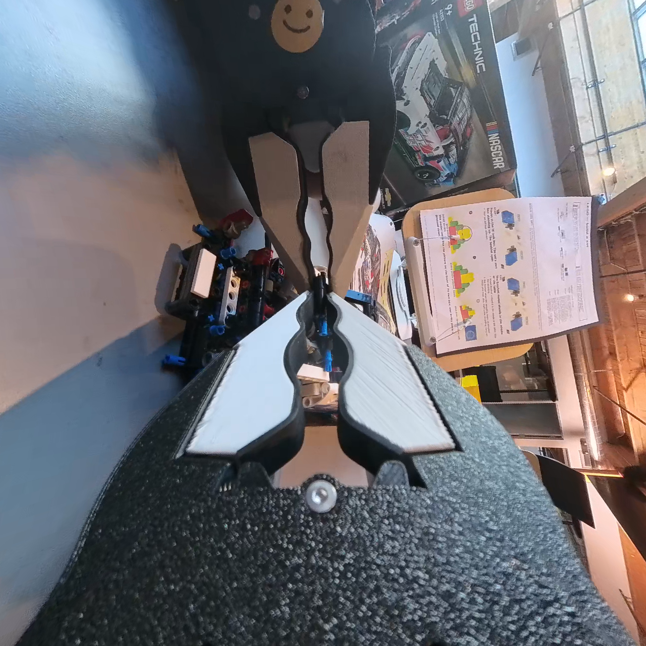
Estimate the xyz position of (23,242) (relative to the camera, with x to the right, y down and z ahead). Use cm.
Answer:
(-10.8, -2.9, 9.8)

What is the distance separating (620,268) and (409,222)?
6.727 meters

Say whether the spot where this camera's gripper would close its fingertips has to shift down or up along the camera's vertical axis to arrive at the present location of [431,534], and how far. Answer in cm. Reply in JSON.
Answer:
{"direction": "down", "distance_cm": 5.0}

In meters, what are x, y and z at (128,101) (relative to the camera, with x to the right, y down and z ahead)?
(-0.101, -0.115, 0.141)

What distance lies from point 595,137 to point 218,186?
25.074ft

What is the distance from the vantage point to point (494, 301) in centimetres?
54.6

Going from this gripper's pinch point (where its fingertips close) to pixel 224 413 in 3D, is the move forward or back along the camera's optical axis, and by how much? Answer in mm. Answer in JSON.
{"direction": "back", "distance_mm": 81}

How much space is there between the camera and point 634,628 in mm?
4034

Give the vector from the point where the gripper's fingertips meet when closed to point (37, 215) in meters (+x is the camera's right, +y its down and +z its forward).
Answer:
(-0.108, -0.027, -0.050)

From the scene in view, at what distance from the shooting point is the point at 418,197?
1.912 feet

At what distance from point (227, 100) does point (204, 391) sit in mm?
151

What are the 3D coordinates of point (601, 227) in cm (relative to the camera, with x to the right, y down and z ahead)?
(477.7, -162.9, 464.4)

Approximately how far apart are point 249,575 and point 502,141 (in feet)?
2.299

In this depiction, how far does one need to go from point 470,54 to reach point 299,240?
2.266 feet

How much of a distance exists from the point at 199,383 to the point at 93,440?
6.6 centimetres

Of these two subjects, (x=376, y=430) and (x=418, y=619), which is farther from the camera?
(x=376, y=430)

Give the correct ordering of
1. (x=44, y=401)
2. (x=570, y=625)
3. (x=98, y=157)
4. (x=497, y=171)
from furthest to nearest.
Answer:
(x=497, y=171) → (x=98, y=157) → (x=44, y=401) → (x=570, y=625)

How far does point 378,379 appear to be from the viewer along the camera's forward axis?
0.274 ft

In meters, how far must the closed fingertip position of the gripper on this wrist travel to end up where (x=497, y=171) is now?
0.564

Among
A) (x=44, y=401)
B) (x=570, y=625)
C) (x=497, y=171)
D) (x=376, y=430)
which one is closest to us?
(x=570, y=625)

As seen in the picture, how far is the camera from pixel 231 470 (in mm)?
60

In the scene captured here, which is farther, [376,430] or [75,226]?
[75,226]

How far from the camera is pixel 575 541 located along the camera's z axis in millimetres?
4780

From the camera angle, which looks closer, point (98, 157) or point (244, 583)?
point (244, 583)

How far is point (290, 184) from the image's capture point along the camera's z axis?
0.148 m

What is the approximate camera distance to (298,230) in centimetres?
15.2

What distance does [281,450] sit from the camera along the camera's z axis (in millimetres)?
70
